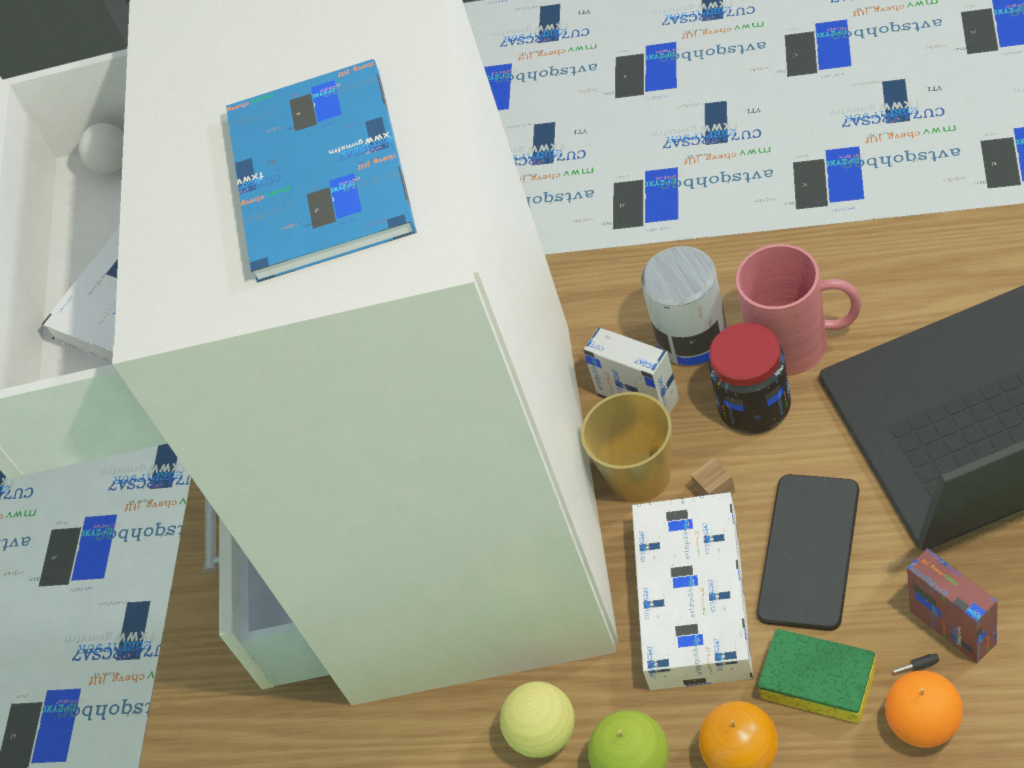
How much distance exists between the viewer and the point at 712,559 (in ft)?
5.140

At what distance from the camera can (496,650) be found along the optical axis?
1.553m

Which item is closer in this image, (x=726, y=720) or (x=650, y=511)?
(x=726, y=720)

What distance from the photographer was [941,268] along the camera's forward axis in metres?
1.749

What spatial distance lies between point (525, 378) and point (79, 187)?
0.457m

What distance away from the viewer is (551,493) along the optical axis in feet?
4.443

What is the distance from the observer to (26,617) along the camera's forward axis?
252.4cm

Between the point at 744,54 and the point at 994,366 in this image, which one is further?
the point at 744,54

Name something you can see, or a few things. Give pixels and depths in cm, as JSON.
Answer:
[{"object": "plug", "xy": [919, 663], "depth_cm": 149.8}]

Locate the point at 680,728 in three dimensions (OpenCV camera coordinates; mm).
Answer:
(150, 308, 1523)

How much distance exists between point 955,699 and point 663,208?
1.391m

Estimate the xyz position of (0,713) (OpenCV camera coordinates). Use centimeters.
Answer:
(-73.1, 47.1, 243.8)

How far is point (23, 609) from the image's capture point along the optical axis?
2.534m

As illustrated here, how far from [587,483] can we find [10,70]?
126.9 centimetres

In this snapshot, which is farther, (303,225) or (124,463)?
(124,463)

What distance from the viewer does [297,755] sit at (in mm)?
1592

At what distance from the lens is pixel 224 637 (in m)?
1.533

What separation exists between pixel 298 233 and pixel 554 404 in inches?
14.40
